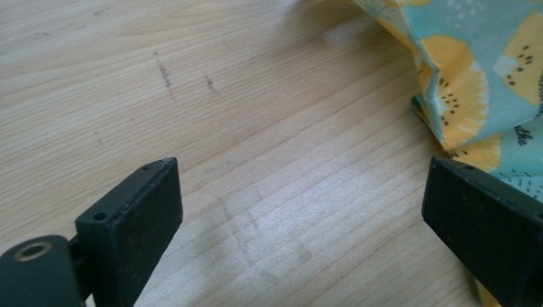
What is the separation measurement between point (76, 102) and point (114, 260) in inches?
5.11

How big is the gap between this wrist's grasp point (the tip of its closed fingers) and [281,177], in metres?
0.017

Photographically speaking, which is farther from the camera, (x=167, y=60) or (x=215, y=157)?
(x=167, y=60)

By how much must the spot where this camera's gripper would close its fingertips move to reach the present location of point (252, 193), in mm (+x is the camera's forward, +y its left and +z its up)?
(13, 18, -11)

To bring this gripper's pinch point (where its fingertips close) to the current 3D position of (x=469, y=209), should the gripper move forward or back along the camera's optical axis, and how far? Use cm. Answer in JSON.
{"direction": "back", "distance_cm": 4.1}

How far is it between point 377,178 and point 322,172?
0.99 inches

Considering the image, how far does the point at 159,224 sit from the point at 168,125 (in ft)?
0.252

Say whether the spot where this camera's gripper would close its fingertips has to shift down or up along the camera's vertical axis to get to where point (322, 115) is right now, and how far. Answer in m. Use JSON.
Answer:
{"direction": "up", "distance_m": 0.027}

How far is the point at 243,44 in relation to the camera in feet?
0.543

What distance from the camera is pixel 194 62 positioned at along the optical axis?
0.161 meters

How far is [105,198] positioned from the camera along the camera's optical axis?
6.6 cm

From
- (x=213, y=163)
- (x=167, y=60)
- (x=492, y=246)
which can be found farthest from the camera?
(x=167, y=60)

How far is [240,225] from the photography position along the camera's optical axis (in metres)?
0.121

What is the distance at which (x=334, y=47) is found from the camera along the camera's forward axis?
162mm

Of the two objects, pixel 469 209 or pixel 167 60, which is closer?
pixel 469 209

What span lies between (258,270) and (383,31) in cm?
15.1

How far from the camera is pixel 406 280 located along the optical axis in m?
0.109

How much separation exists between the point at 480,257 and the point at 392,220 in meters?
0.048

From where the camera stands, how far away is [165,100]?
0.150 m

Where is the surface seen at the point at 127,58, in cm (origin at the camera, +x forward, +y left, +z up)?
(16.5, 8.6, 5.7)

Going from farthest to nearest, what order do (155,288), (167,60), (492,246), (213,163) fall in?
(167,60) > (213,163) > (155,288) > (492,246)

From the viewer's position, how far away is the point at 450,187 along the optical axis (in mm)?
79

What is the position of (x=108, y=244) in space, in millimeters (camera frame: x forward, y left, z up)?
(58, 34, -19)

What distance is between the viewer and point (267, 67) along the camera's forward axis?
158mm

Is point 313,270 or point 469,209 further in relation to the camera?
point 313,270

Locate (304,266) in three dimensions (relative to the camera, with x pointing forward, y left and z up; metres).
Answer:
(0.113, -0.013, -0.046)
